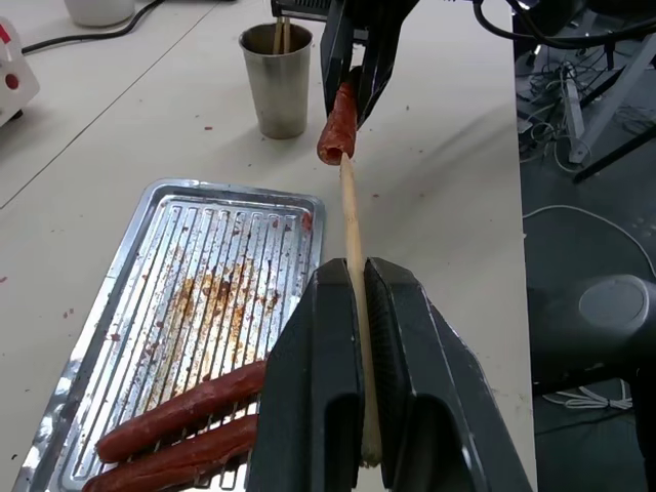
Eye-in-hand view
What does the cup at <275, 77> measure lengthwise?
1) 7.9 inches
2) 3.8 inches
2

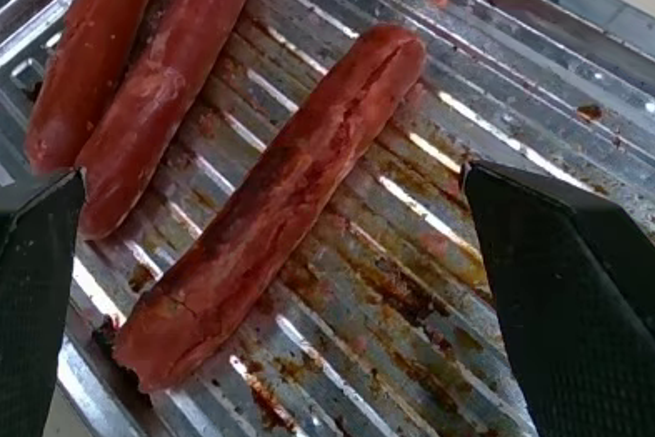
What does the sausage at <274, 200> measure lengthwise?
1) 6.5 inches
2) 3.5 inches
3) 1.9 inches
2

